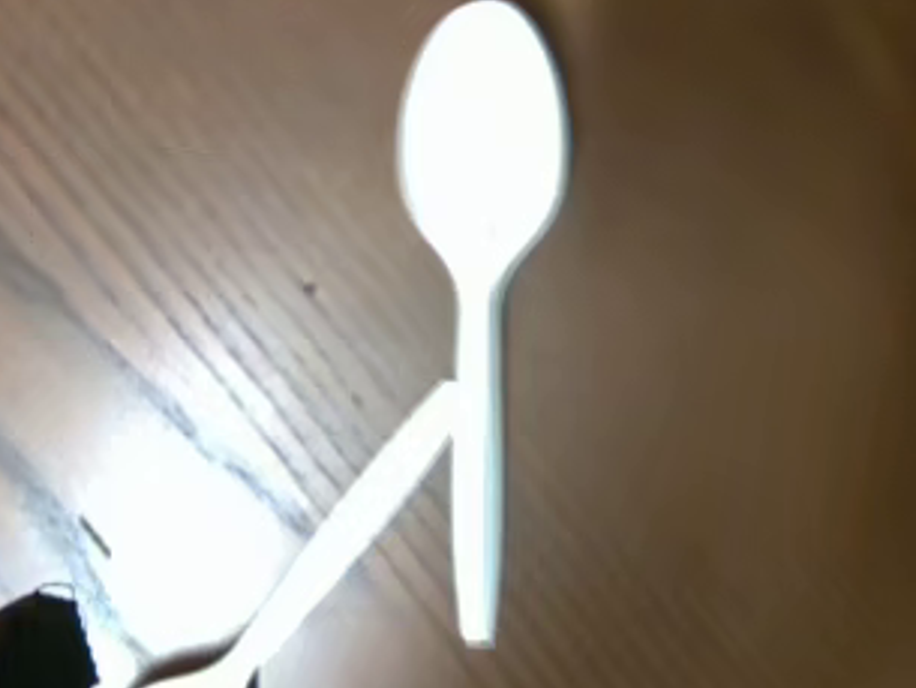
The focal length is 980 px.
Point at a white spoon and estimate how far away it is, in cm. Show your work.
Location: (485, 127)
Opposite edges: (483, 1), (483, 644)
Size in pixels = 644 − 1 = 643 px
Physical size ≈ 17.1 cm
Depth = focal length × physical size ÷ size in pixels = 980 × 17.1 ÷ 643 = 26.1 cm
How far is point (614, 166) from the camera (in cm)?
24.8
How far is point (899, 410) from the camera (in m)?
0.260
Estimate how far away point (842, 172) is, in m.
0.249
